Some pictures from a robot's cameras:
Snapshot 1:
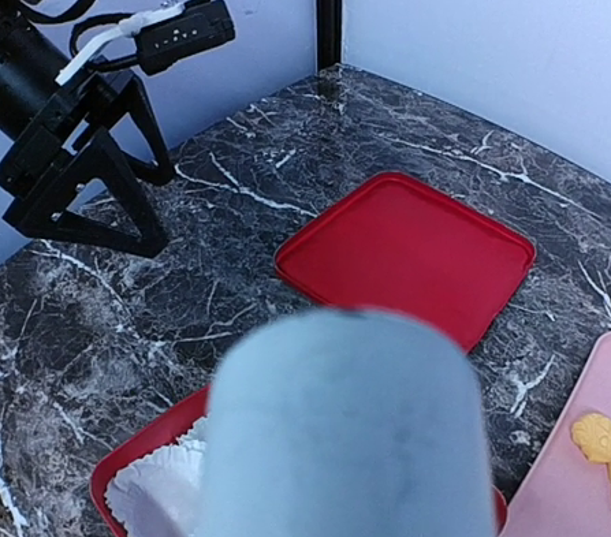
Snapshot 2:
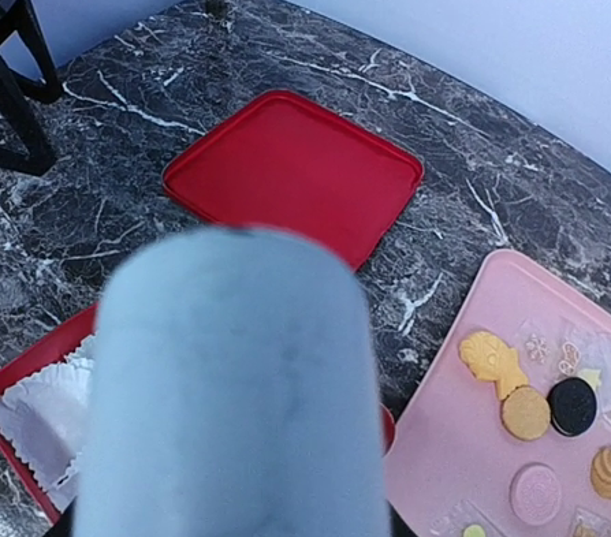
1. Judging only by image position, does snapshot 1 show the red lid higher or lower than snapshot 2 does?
lower
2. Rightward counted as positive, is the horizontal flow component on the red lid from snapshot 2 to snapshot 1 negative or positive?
positive
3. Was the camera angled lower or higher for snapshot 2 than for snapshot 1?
lower
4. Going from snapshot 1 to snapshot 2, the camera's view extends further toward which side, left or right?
right
